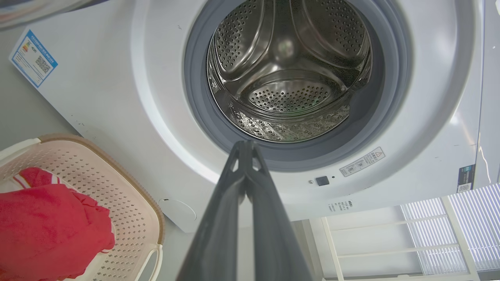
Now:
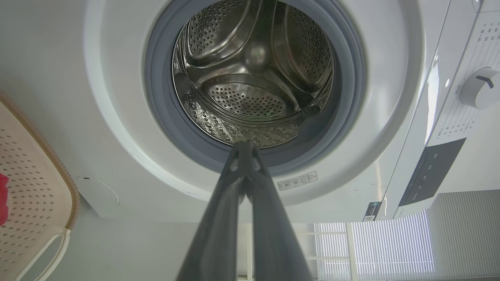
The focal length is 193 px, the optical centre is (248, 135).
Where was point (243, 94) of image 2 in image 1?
[283, 91]
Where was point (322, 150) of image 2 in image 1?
[380, 121]
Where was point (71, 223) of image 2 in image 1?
[161, 239]
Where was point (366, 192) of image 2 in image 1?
[451, 156]
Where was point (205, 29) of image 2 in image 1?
[231, 43]
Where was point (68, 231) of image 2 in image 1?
[160, 246]
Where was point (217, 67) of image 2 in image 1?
[250, 73]
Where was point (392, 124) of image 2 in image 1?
[459, 68]
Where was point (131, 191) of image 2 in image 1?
[203, 204]
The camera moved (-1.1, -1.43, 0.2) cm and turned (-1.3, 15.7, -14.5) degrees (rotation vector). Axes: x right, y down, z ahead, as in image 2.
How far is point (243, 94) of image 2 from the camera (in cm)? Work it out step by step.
Match in image 1: (283, 91)
Lens distortion: small
With the camera's turn undone = (283, 91) rotated by (1.3, -15.7, 14.5) degrees = (241, 91)
Shift in y = 91 - 94 = -3 px, too small to triangulate
Depth by eye ≈ 72.4 cm
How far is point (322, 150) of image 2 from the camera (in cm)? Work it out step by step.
Match in image 1: (380, 121)
Lens distortion: small
With the camera's turn undone = (380, 121) rotated by (1.3, -15.7, 14.5) degrees = (314, 142)
Shift in x = 314 - 322 = -8 px, too small to triangulate
Depth by eye ≈ 34.8 cm
